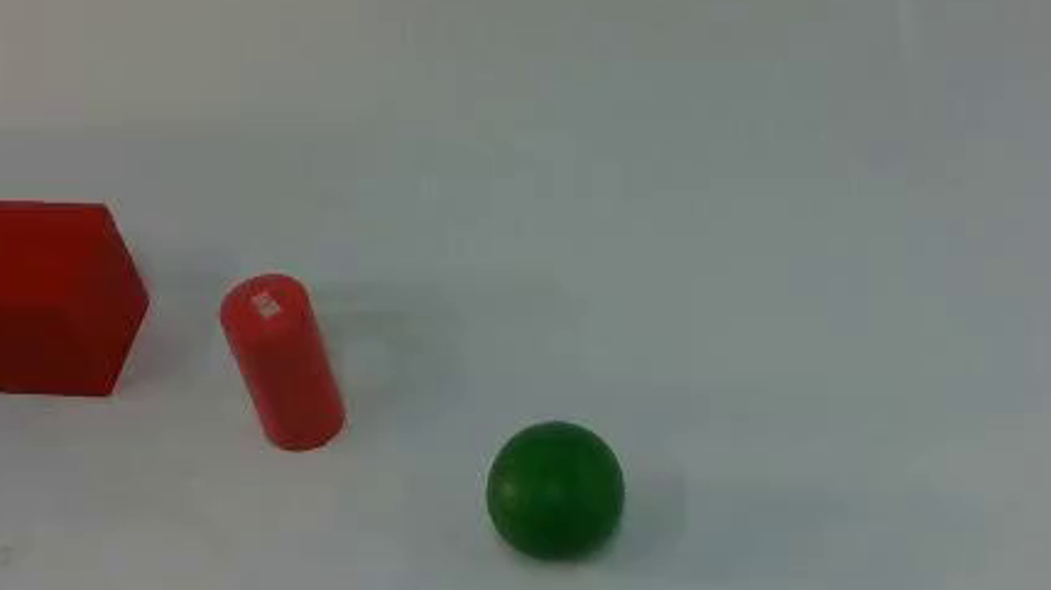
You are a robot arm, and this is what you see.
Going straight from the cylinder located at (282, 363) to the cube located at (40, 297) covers 90 millimeters.
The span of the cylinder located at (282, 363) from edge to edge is 30 millimeters.
